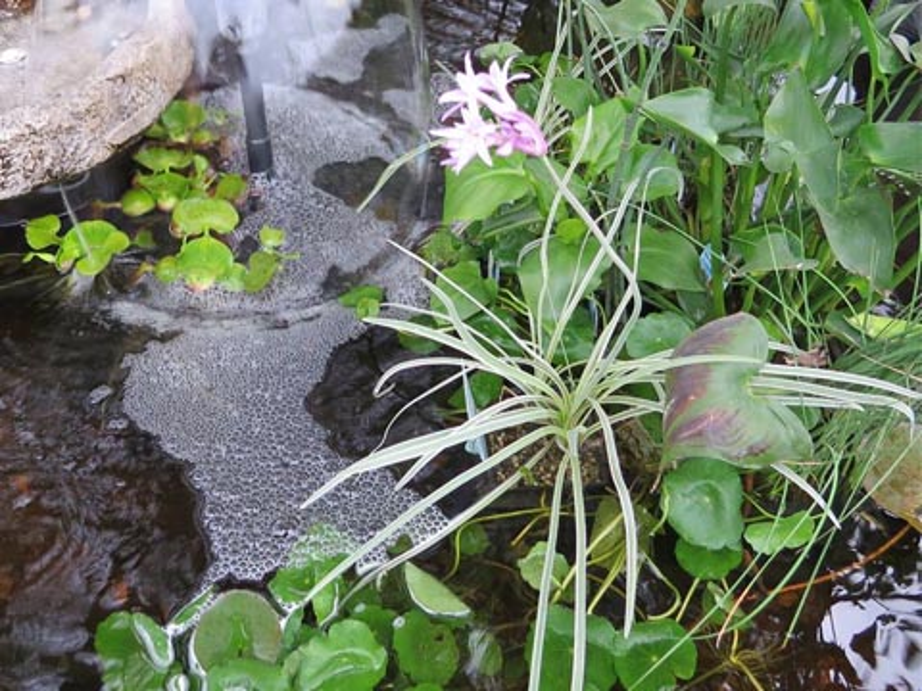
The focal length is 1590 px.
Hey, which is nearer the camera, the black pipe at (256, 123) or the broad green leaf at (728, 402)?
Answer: the broad green leaf
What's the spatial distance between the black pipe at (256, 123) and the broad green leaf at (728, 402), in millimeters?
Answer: 682 mm
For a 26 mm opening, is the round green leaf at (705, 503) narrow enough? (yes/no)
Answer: no
